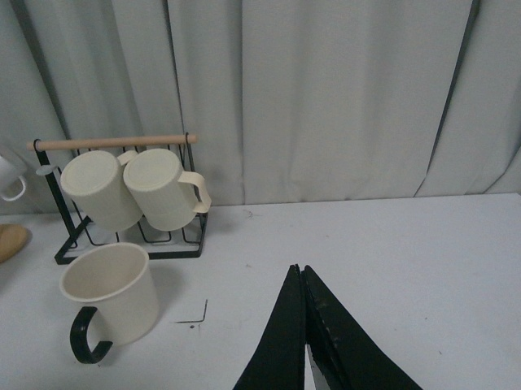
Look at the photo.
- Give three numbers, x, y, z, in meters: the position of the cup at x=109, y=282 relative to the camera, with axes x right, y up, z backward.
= (-0.195, -0.108, -0.414)
